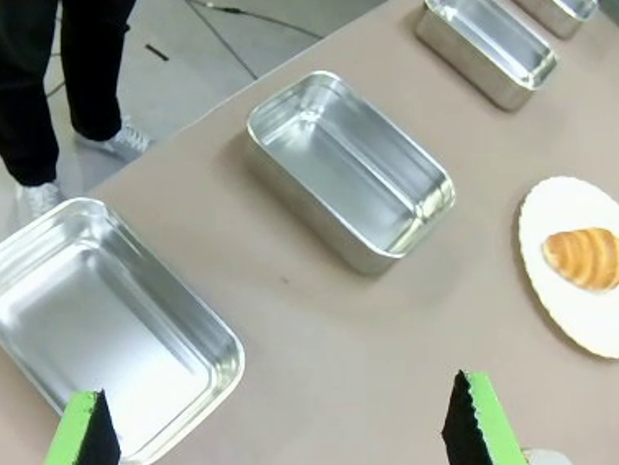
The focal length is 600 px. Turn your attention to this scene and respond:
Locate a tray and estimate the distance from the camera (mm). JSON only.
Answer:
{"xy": [105, 332], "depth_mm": 436}

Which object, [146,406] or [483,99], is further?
[483,99]

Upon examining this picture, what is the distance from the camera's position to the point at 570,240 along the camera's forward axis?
24.22 inches

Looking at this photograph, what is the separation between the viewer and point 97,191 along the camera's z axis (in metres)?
0.491

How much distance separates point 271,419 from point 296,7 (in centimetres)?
186.2

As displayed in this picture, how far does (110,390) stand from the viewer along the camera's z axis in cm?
41.6

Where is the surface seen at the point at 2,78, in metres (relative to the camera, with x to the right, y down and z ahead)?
(-0.589, -0.305, 1.022)

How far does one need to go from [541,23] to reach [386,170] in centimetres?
49.0

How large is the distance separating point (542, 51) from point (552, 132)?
0.372 feet

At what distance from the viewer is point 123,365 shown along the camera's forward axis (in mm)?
429

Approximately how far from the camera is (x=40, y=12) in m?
0.894

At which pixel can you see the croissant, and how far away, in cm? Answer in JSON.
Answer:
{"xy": [591, 257], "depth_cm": 60.4}

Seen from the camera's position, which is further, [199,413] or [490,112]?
[490,112]

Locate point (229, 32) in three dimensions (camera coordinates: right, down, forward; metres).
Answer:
(-0.255, -0.664, 1.883)

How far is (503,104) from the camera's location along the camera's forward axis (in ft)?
2.347

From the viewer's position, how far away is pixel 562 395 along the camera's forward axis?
0.549m

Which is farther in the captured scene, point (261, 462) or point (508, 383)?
point (508, 383)

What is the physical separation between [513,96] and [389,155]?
0.753 ft

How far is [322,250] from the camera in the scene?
53.6 centimetres
